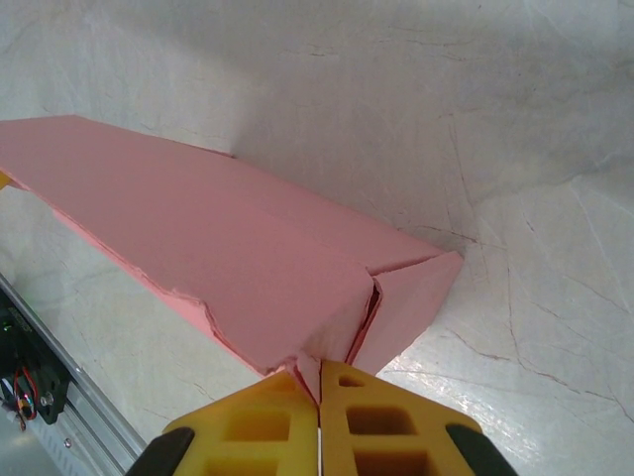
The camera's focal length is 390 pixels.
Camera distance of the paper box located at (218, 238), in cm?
About 10.3 cm.
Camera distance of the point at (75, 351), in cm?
About 38.1 cm.
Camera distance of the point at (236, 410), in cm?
About 7.0 cm.
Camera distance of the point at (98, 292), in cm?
About 34.7 cm.
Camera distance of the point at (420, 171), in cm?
About 18.6 cm.
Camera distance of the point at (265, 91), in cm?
About 23.0 cm.
